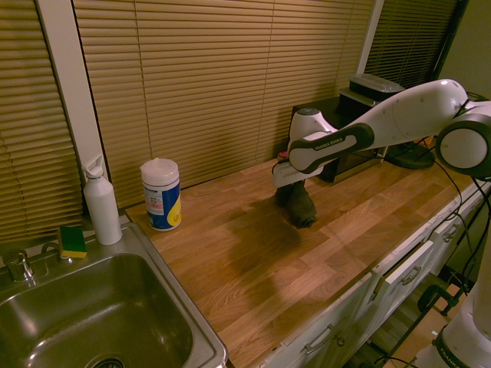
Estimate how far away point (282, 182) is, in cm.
101.7
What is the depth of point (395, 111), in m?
0.66
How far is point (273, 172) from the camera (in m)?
0.99
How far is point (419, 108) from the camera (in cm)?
60.8
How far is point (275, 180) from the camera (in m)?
1.00
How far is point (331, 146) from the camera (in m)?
0.75
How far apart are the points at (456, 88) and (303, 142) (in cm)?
35.0
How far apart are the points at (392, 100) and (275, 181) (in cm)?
44.1
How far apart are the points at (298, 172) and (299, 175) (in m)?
0.01
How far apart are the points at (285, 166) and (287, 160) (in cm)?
2.0
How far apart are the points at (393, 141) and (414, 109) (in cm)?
9.0
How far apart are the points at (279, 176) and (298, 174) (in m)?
0.08
